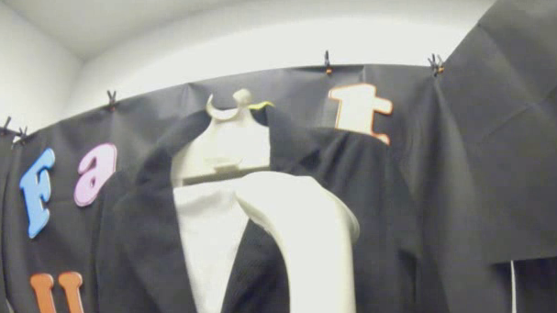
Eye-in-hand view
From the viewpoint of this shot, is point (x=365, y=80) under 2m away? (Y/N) Y
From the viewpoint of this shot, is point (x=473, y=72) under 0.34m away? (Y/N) N
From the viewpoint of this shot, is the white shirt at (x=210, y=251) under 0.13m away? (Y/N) N
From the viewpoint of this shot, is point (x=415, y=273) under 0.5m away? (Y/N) Y
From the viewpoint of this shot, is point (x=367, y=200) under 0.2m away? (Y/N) N
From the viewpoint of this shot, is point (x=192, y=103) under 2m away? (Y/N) Y
